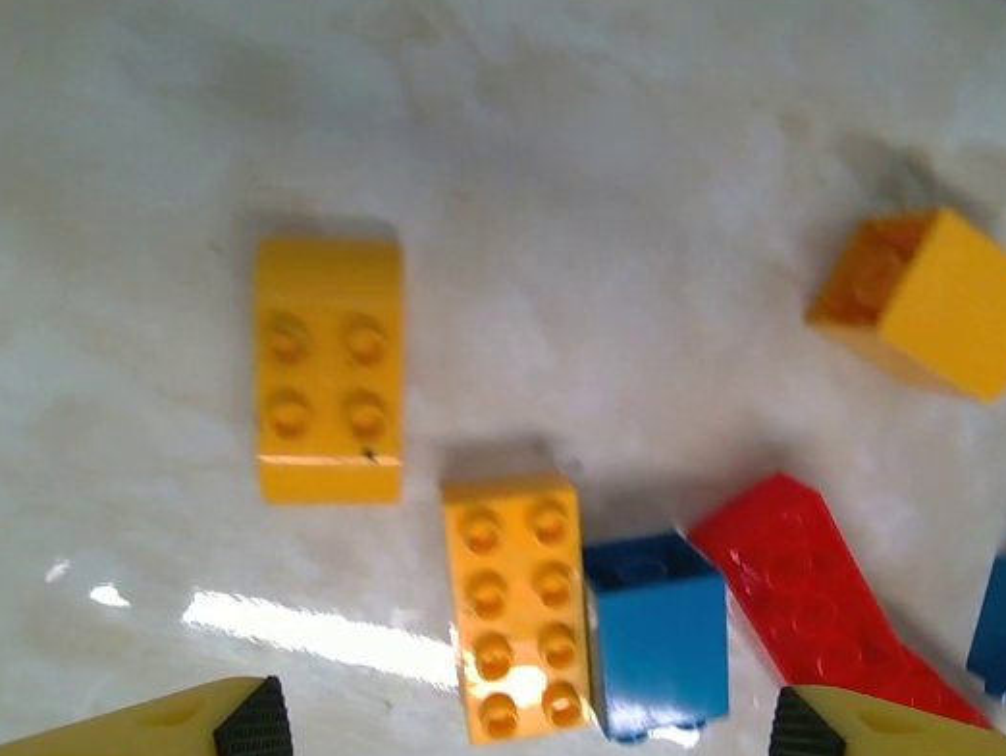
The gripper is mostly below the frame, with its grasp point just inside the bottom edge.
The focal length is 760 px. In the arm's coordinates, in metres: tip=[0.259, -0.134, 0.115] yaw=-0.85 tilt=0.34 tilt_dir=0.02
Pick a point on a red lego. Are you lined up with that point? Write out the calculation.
Red lego: pixel (779, 550)
Where the gripper would land: (448, 519)
Error right in the picture ≈ 0.082 m
Error up in the picture ≈ -0.012 m
Picture right, in the arm's axes = (cos(yaw), sin(yaw)) = (cos(-0.85), sin(-0.85)) = (0.660, -0.751)
Picture up, in the arm's axes = (-sin(yaw), cos(yaw)) = (0.751, 0.660)
Move = error right × picture right + error up × picture up = 0.082 × (0.660, -0.751) + (-0.012) × (0.751, 0.660) = (0.045, -0.070) m
Goal = tip + move = (0.259, -0.134) + (0.045, -0.070) = (0.304, -0.204) m
Length of the move = √(0.045² + (-0.070)²) = 0.083 m
Lined up (within 0.02 m)? 0.083 ≥ 0.02, so no
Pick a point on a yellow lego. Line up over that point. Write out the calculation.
Yellow lego: pixel (330, 340)
Where the gripper would land: (448, 519)
Error right in the picture ≈ -0.025 m
Error up in the picture ≈ 0.042 m
Picture right, in the arm's axes = (cos(yaw), sin(yaw)) = (cos(-0.85), sin(-0.85)) = (0.660, -0.751)
Picture up, in the arm's axes = (-sin(yaw), cos(yaw)) = (0.751, 0.660)
Move = error right × picture right + error up × picture up = -0.025 × (0.660, -0.751) + 0.042 × (0.751, 0.660) = (0.015, 0.046) m
Goal = tip + move = (0.259, -0.134) + (0.015, 0.046) = (0.274, -0.088) m
Length of the move = √(0.015² + 0.046²) = 0.048 m
Lined up already (within 0.02 m)? 0.048 ≥ 0.02, so no
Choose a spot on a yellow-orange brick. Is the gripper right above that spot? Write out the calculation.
Yellow-orange brick: pixel (513, 531)
Where the gripper would land: (448, 519)
Error right in the picture ≈ 0.015 m
Error up in the picture ≈ -0.004 m
Picture right, in the arm's axes = (cos(yaw), sin(yaw)) = (cos(-0.85), sin(-0.85)) = (0.660, -0.751)
Picture up, in the arm's axes = (-sin(yaw), cos(yaw)) = (0.751, 0.660)
Move = error right × picture right + error up × picture up = 0.015 × (0.660, -0.751) + (-0.004) × (0.751, 0.660) = (0.007, -0.014) m
Goal = tip + move = (0.259, -0.134) + (0.007, -0.014) = (0.266, -0.148) m
Length of the move = √(0.007² + (-0.014)²) = 0.016 m
Lined up (within 0.02 m)? 0.016 < 0.02, so yes
